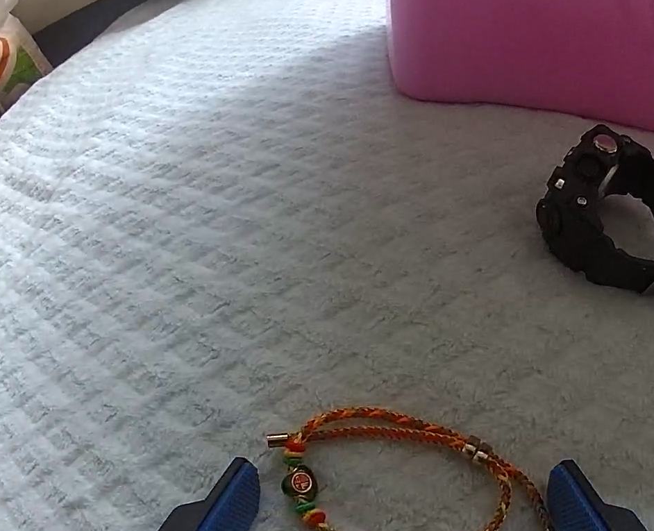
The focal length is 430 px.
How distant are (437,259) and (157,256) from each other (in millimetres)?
119

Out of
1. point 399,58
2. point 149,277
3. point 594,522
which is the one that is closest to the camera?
point 594,522

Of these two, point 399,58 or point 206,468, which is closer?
point 206,468

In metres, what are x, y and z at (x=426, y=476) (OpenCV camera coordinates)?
(0.026, 0.058, 0.105)

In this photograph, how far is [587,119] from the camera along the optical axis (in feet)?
0.744

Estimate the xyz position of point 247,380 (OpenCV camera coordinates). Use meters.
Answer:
(-0.026, 0.036, 0.133)

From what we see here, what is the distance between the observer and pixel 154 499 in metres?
0.110

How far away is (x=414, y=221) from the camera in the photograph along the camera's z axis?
0.172m

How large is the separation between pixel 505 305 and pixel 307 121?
0.157 m

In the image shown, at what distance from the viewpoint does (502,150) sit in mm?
204

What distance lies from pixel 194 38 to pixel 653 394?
1.631ft

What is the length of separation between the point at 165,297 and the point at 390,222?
0.095 m

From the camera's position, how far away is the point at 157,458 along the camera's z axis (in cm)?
11.8

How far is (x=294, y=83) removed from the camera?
0.907ft

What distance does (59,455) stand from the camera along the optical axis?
0.123 m

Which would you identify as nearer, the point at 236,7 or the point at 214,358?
the point at 214,358

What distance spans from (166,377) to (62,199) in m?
0.168

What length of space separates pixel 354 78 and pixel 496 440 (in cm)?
24.6

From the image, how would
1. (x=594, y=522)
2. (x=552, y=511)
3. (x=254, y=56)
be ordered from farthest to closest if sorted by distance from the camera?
(x=254, y=56) → (x=552, y=511) → (x=594, y=522)

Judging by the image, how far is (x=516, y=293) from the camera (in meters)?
0.143

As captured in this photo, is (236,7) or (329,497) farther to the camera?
(236,7)

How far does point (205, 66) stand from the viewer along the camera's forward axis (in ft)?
1.096

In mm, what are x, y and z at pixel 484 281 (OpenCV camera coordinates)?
(57, 5, 148)
